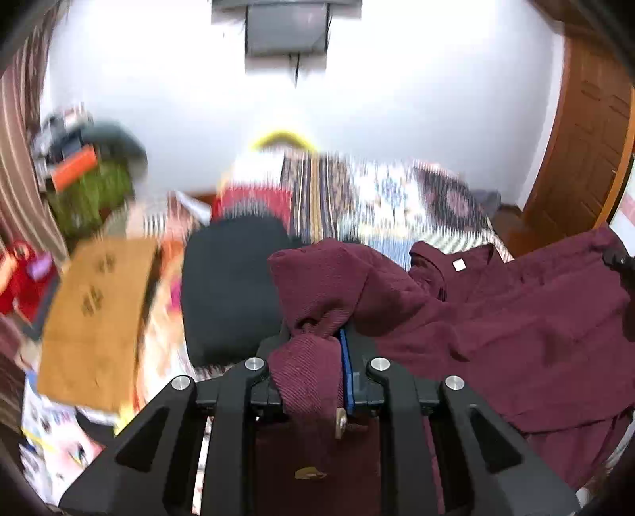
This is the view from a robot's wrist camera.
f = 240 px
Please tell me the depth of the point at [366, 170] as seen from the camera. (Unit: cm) 62.7 centimeters
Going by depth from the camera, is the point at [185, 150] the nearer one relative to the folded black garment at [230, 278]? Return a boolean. false
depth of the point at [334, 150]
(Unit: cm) 131.9 centimeters
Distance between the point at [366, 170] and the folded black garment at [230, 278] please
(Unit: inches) 19.2 inches
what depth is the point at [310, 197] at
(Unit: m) 0.547 meters
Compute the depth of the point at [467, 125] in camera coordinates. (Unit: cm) 121.6 centimeters
